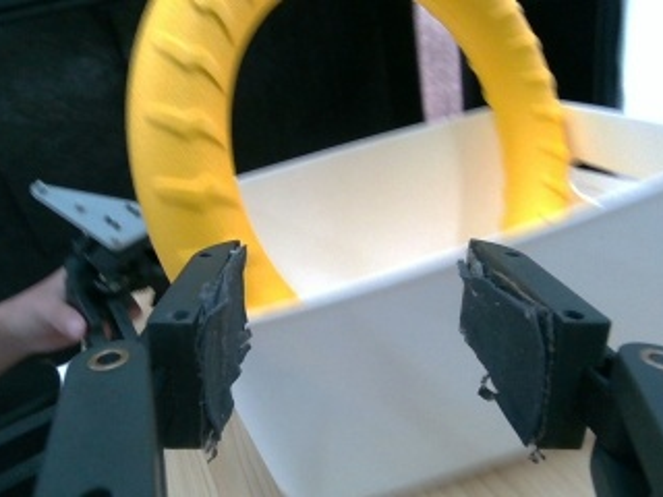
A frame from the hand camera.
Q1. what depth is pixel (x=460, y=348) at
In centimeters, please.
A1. Approximately 20.5 centimeters

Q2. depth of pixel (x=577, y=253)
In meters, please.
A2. Approximately 0.203 meters

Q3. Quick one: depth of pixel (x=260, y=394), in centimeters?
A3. Approximately 19.6 centimeters

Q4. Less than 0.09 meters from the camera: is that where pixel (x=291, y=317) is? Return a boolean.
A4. False

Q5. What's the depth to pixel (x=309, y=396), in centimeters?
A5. Approximately 19.8 centimeters

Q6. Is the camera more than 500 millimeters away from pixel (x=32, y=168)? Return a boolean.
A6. True

